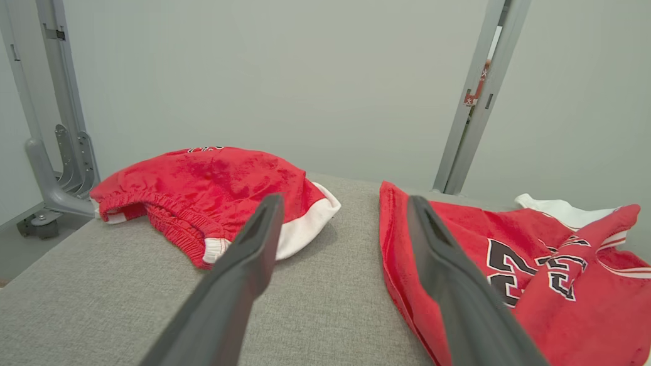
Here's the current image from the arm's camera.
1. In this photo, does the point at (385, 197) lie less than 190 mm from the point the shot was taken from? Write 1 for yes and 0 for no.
0
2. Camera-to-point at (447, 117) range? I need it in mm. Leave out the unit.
723
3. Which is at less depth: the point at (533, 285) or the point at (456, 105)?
point at (533, 285)
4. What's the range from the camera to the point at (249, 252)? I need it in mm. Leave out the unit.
80
